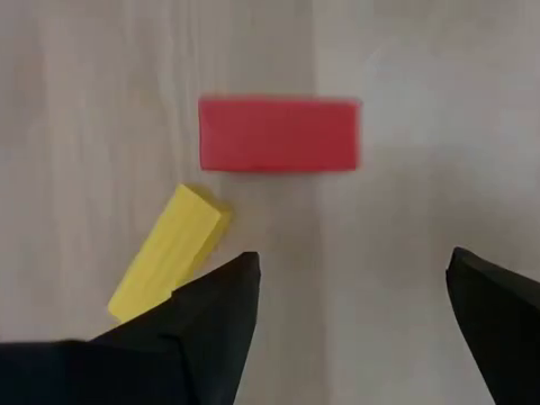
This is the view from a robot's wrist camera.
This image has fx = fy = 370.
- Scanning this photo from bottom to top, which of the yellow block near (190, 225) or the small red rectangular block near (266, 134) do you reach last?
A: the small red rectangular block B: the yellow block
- A
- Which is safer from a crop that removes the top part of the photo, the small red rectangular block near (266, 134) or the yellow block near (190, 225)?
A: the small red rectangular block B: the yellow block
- B
